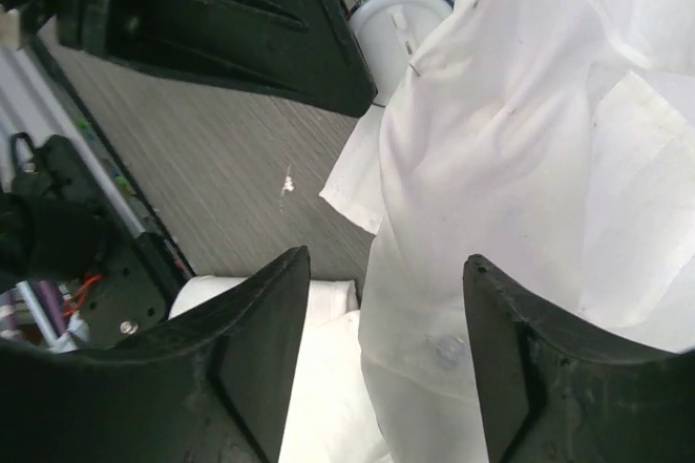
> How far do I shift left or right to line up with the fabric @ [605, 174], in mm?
For the fabric @ [605, 174]: 127 millimetres right.
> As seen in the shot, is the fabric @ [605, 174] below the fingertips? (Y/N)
N.
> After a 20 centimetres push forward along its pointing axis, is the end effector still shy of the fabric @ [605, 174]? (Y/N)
N
